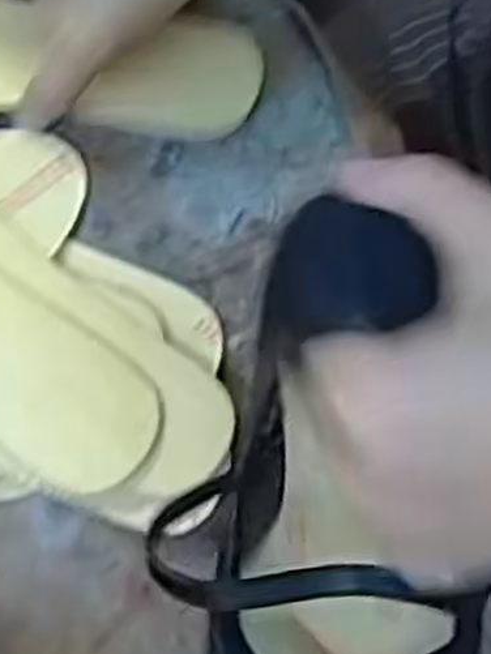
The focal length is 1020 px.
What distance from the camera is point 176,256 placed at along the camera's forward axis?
0.409 meters

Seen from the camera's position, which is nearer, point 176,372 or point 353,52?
point 176,372

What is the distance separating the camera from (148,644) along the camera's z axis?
40.0cm

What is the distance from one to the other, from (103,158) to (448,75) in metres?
0.181

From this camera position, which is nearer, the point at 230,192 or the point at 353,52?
the point at 230,192

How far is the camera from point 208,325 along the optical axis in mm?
410

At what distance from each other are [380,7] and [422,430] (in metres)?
0.361

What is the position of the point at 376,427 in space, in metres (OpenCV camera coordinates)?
(0.029, 0.022, 0.238)

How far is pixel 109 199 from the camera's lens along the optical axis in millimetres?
409

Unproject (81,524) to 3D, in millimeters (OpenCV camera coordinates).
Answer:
(-63, 75, 397)

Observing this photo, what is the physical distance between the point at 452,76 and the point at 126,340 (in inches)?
8.46

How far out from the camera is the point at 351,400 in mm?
236

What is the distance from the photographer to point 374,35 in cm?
52.4

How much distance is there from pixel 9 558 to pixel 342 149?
0.682 feet

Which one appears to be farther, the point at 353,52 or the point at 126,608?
the point at 353,52

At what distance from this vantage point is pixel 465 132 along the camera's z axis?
1.559 feet

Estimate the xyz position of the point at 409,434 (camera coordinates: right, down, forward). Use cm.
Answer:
(3.6, 2.3, 23.8)

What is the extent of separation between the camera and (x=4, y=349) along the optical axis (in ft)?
1.255

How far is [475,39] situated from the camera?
0.493 metres

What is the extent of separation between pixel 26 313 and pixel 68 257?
0.029m

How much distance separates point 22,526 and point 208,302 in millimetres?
113
